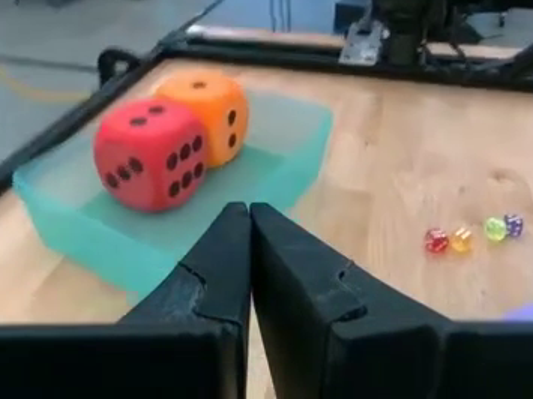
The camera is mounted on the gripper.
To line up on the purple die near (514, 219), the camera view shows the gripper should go down.
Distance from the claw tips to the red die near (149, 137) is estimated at 0.309 m.
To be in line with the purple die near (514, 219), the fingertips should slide 0.251 m right.
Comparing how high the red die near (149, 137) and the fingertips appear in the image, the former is higher.
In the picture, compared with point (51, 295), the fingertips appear higher.
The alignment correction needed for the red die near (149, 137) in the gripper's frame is 0.056 m left and 0.088 m down.
